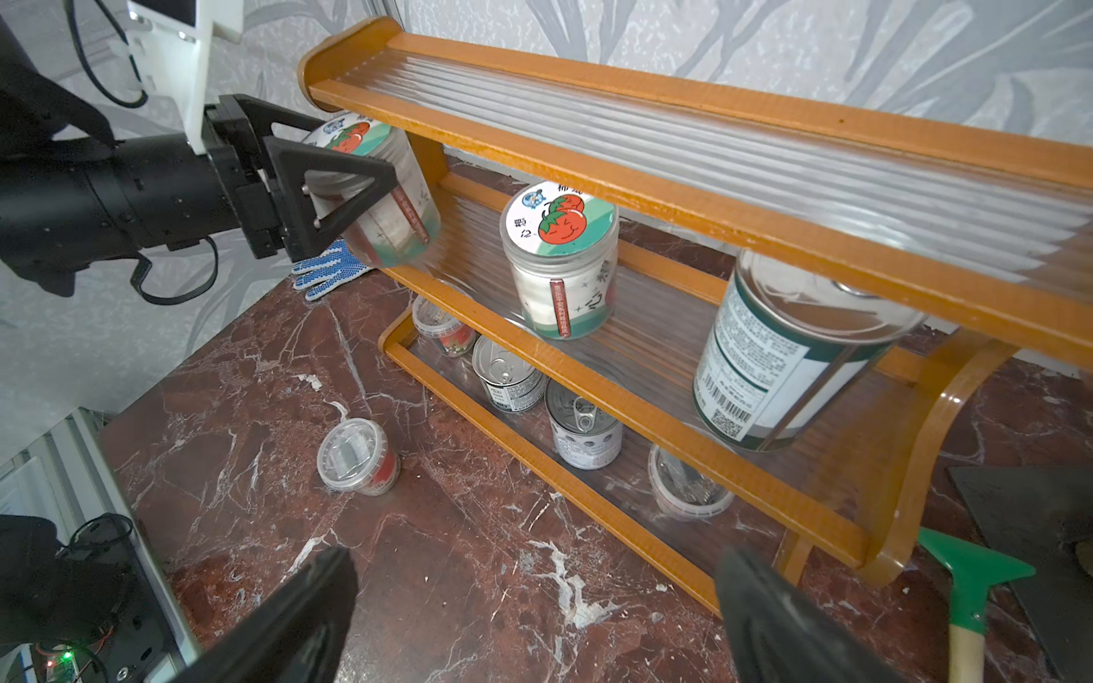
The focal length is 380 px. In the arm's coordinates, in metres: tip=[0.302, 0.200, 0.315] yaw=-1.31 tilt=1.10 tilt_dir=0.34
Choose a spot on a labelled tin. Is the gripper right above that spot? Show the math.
Labelled tin: at (514, 382)
Spot straight below the gripper: (590, 621)
Gap right in the image: about -0.058 m
Gap up in the image: about 0.185 m
Image right, in the arm's axes = (cos(yaw), sin(yaw)) = (cos(-1.31), sin(-1.31)) = (0.258, -0.966)
Image up, in the arm's axes = (-sin(yaw), cos(yaw)) = (0.966, 0.258)
Move = gap right * image right + gap up * image up = -0.058 * (0.258, -0.966) + 0.185 * (0.966, 0.258) = (0.164, 0.104) m
Goal = tip + move = (0.302, 0.200) + (0.164, 0.104) = (0.466, 0.304) m
Distance to move = sqrt(0.164^2 + 0.104^2) = 0.194 m
Lined up (within 0.02 m)? 0.194 >= 0.02, so no
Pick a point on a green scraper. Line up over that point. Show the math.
Green scraper: at (981, 567)
Spot straight below the gripper: (590, 621)
Gap right in the image: about 0.298 m
Gap up in the image: about 0.030 m
Image right, in the arm's axes = (cos(yaw), sin(yaw)) = (cos(-1.31), sin(-1.31)) = (0.258, -0.966)
Image up, in the arm's axes = (-sin(yaw), cos(yaw)) = (0.966, 0.258)
Move = gap right * image right + gap up * image up = 0.298 * (0.258, -0.966) + 0.030 * (0.966, 0.258) = (0.106, -0.280) m
Goal = tip + move = (0.302, 0.200) + (0.106, -0.280) = (0.408, -0.080) m
Distance to move = sqrt(0.106^2 + (-0.280)^2) = 0.299 m
Lined up already (within 0.02 m)? 0.299 >= 0.02, so no
